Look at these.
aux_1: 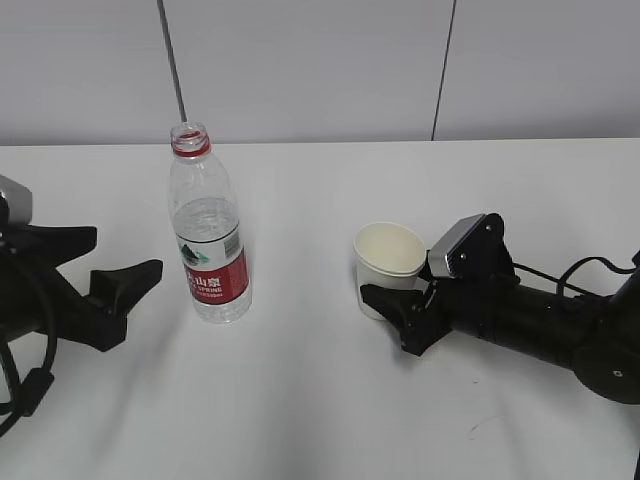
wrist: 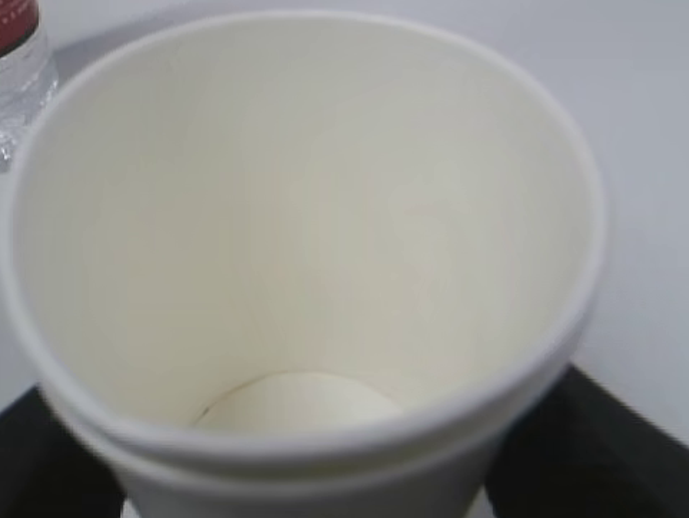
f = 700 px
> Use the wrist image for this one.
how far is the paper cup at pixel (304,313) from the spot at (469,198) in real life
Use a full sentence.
Measured point to point, the spot at (469,198) and the paper cup at pixel (304,313) are 1.9 inches apart.
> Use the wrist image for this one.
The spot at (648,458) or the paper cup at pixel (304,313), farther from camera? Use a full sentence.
Of the two, the spot at (648,458) and the paper cup at pixel (304,313), the farther is the paper cup at pixel (304,313).
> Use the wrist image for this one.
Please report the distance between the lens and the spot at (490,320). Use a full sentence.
The image puts the spot at (490,320) at a depth of 4.4 inches.
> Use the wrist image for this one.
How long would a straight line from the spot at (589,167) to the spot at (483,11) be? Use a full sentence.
The spot at (589,167) and the spot at (483,11) sit about 10.2 inches from each other.
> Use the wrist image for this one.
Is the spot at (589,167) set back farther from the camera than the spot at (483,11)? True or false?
False.
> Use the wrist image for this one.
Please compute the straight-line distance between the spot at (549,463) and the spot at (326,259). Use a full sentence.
The distance from the spot at (549,463) to the spot at (326,259) is 2.2 inches.
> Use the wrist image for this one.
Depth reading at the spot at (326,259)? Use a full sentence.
The estimated depth of the spot at (326,259) from the camera is 5.3 inches.
